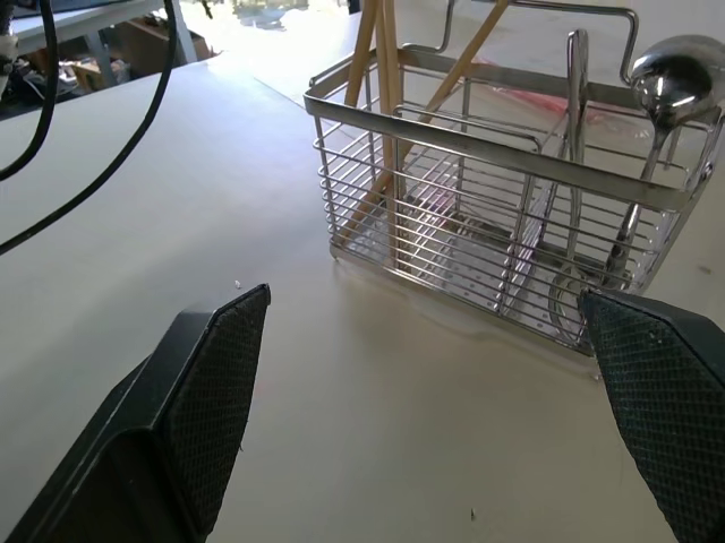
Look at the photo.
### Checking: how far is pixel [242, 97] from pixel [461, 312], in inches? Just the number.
18.0

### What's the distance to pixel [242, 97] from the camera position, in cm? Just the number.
60.7

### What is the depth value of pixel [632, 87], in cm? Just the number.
22.7

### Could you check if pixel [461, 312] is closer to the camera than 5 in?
no

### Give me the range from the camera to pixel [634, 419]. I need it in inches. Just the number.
3.2

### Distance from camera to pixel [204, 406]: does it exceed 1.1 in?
yes

